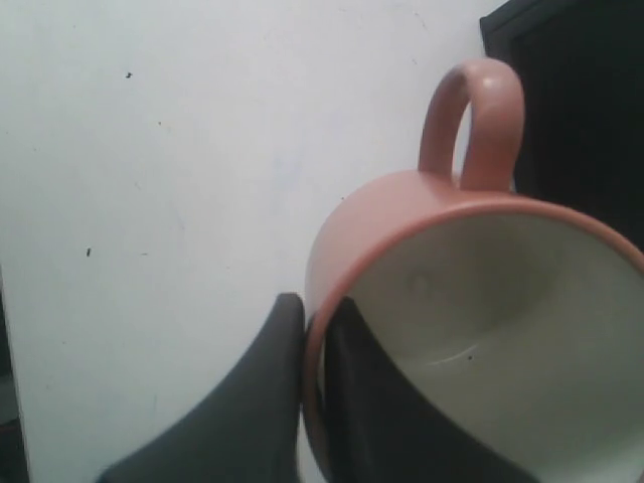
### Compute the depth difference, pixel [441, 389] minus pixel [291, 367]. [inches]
2.4 in

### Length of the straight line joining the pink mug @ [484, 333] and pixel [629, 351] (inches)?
1.6 in

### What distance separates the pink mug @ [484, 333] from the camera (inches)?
6.2 in

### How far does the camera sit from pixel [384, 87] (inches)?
12.1 in

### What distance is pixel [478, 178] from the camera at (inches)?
4.2 in

